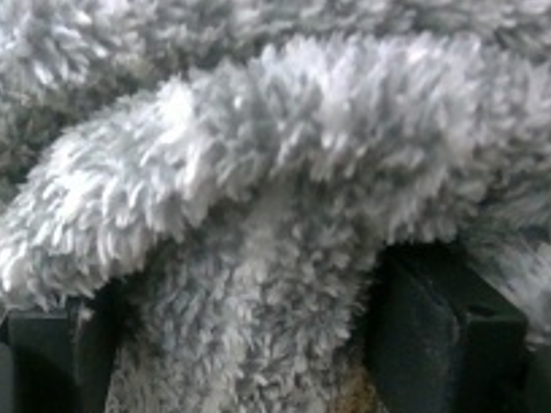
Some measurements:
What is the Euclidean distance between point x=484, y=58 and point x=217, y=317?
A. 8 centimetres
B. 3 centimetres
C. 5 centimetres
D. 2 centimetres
C. 5 centimetres

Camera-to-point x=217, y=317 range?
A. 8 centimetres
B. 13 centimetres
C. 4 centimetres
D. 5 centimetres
A. 8 centimetres

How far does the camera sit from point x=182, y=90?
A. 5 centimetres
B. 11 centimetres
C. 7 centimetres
C. 7 centimetres

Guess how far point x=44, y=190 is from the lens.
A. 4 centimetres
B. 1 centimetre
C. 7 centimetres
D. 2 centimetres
C. 7 centimetres

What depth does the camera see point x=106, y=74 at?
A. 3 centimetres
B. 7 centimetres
B. 7 centimetres

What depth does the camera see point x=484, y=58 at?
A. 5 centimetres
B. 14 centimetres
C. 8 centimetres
C. 8 centimetres

